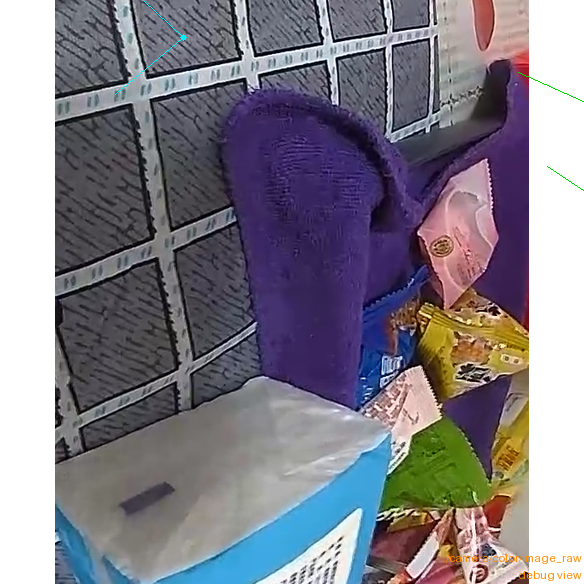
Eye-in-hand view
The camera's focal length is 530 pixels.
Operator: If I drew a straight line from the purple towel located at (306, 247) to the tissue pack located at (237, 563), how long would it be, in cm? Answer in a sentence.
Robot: A straight line from the purple towel located at (306, 247) to the tissue pack located at (237, 563) would be 8.8 cm long.
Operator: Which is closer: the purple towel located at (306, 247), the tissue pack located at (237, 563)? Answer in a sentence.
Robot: The nearer to the camera, of the purple towel located at (306, 247) and the tissue pack located at (237, 563), is the tissue pack.
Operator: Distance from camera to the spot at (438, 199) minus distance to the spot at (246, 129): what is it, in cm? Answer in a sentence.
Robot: Along the optical axis, the spot at (438, 199) is offset behind the spot at (246, 129) by 10.5 cm.
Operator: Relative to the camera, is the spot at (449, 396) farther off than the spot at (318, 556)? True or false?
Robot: True.
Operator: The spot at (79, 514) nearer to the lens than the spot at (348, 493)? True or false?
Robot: True.
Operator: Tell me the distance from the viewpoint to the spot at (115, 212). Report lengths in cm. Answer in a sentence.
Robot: The spot at (115, 212) appears at a camera distance of 12.6 cm.
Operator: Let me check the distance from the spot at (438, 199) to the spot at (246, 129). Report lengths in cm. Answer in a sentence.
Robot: Between the spot at (438, 199) and the spot at (246, 129), the distance is 13.4 cm.
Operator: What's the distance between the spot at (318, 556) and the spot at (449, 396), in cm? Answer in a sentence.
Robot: From the spot at (318, 556) to the spot at (449, 396) it is 13.6 cm.
